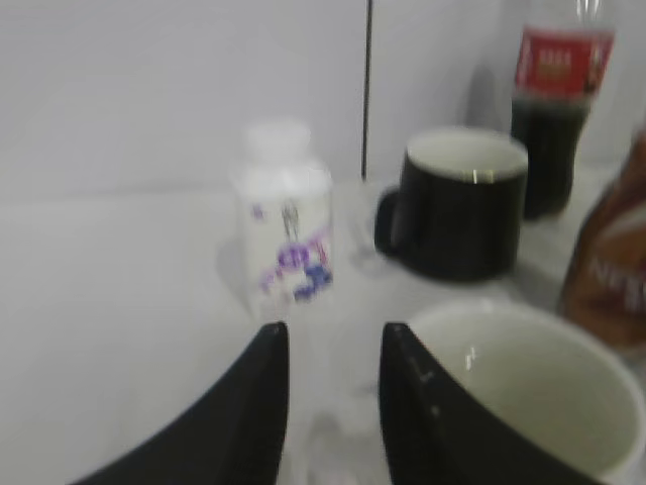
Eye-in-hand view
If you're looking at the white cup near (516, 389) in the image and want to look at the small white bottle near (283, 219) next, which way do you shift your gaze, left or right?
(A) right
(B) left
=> B
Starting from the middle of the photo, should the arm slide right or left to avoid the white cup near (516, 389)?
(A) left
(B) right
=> A
